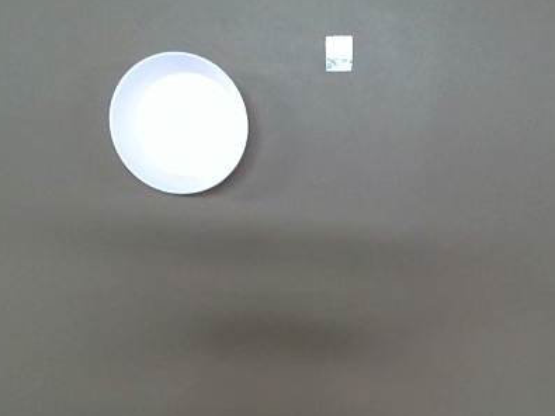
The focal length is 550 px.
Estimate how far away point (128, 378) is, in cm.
58.4
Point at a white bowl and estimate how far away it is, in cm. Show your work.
Position in the image: (179, 121)
Endpoints: (179, 52), (179, 193)
Span in the image = 193 - 52 = 141 px
Real span ≈ 12.6 cm
Depth = focal length · real span / span in the image = 550 · 12.6 / 141 = 49.1 cm
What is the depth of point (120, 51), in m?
0.495
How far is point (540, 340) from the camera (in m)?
0.574
